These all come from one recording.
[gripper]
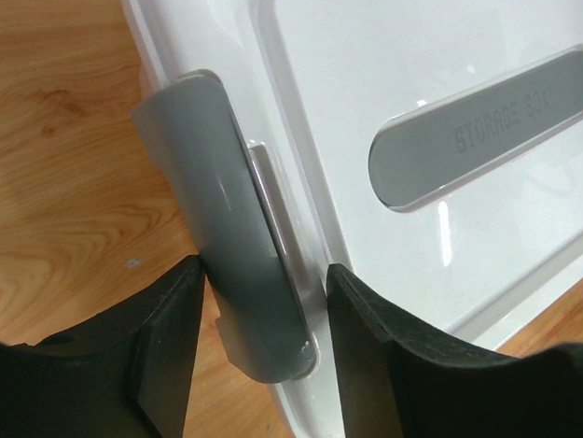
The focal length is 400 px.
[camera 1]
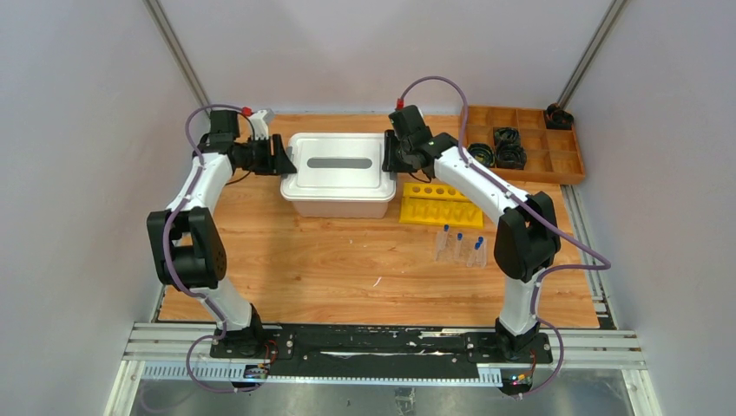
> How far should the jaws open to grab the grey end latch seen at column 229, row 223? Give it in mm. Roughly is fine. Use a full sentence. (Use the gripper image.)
The true width of the grey end latch seen at column 229, row 223 is 26 millimetres.
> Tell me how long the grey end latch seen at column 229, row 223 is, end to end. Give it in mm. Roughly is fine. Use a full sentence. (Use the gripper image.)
A ruler laid along the grey end latch seen at column 229, row 223 would read about 102 millimetres.
